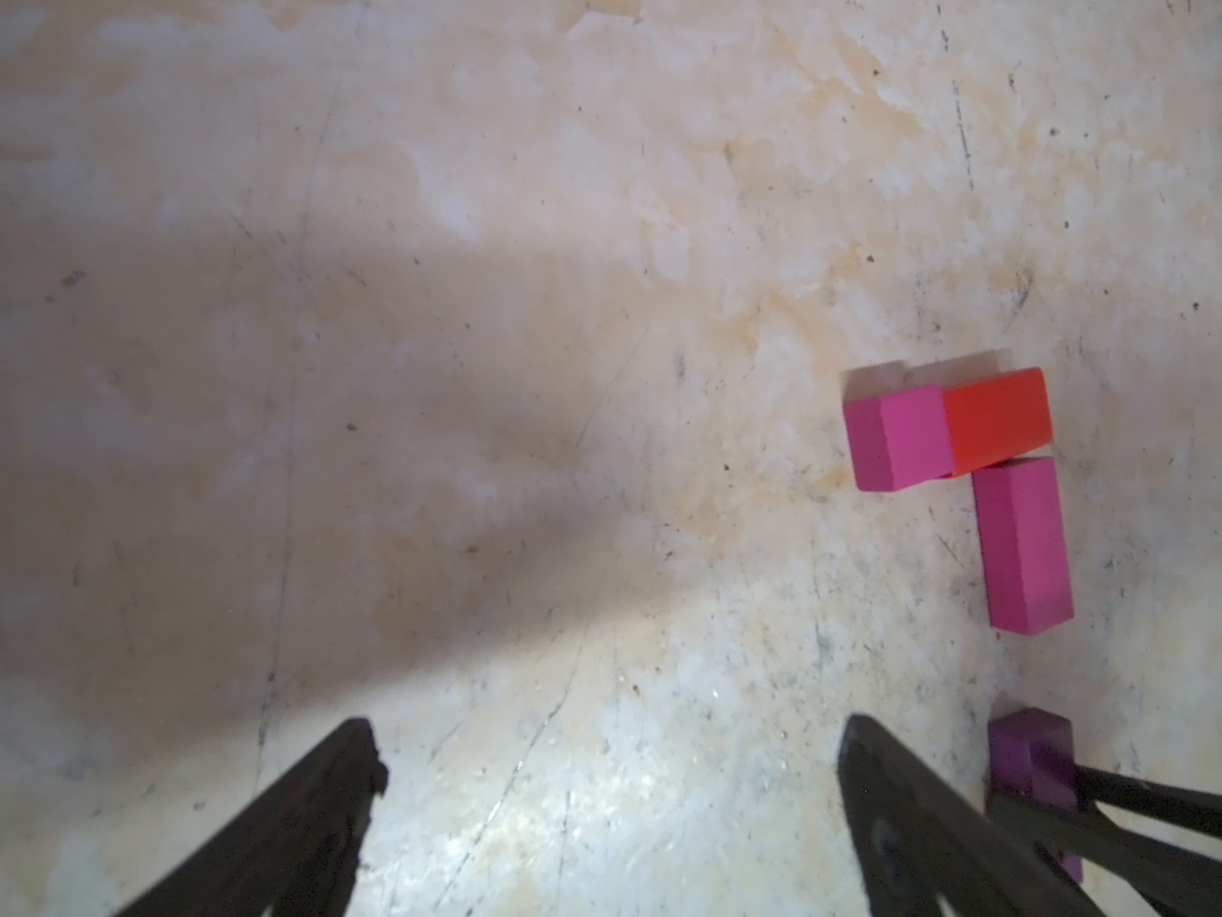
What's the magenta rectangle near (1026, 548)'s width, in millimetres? I'd estimate 32 mm.
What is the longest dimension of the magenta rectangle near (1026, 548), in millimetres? My estimate is 63 mm.
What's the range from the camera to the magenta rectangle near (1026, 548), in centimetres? 19.4 cm or so.
